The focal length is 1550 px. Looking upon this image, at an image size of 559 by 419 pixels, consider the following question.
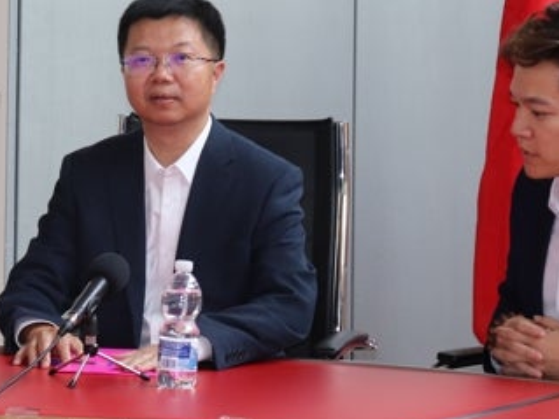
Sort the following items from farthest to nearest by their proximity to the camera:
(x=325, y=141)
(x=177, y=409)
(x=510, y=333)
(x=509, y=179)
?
(x=509, y=179)
(x=325, y=141)
(x=510, y=333)
(x=177, y=409)

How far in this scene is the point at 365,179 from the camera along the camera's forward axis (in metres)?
4.69

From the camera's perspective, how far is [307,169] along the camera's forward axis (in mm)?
3434

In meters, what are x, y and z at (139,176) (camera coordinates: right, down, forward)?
(-0.27, -0.06, 3.00)

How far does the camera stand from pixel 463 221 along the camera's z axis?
4759 mm

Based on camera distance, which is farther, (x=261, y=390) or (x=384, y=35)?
(x=384, y=35)

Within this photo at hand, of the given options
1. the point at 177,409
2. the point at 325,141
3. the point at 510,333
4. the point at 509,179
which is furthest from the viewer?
the point at 509,179

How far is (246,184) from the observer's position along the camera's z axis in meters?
2.97

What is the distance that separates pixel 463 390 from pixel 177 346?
1.53ft

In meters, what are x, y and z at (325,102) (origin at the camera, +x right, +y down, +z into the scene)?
(0.13, -0.32, 4.60)

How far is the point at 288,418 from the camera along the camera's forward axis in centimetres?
221

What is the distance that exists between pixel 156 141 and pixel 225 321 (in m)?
0.46

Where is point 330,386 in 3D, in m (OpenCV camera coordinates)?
(0.08, 0.29, 2.51)

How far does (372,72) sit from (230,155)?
1711 millimetres

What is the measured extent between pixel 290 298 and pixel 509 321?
40 centimetres

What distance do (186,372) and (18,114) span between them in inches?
79.0

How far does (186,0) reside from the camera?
2.97 meters

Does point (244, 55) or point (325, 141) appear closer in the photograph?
point (325, 141)

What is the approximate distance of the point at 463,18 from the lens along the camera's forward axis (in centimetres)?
470

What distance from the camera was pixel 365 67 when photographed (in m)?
4.64

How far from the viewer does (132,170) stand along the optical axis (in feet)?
9.86

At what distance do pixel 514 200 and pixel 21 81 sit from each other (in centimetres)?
179

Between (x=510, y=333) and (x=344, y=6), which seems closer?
(x=510, y=333)
